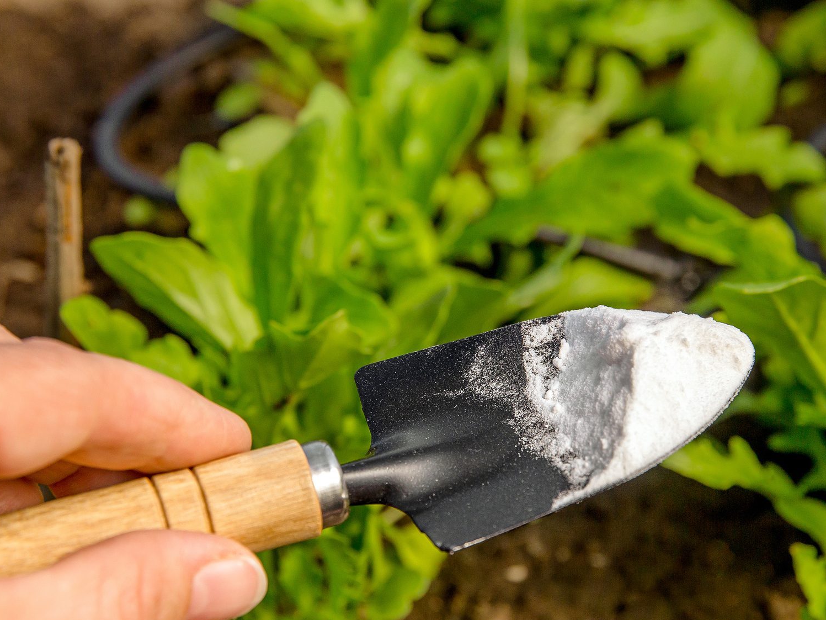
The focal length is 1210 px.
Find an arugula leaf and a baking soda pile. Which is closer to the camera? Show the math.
Arugula leaf: at (592, 192), depth ~ 47.3 cm
Baking soda pile: at (618, 388), depth ~ 32.2 cm
Comparison: 32.2 < 47.3
Answer: baking soda pile
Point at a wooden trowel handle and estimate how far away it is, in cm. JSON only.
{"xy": [169, 503], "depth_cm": 31.0}
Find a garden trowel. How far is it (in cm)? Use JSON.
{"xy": [432, 445], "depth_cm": 33.8}
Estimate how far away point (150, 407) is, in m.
0.326
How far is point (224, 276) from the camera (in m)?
0.438
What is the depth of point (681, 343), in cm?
32.3
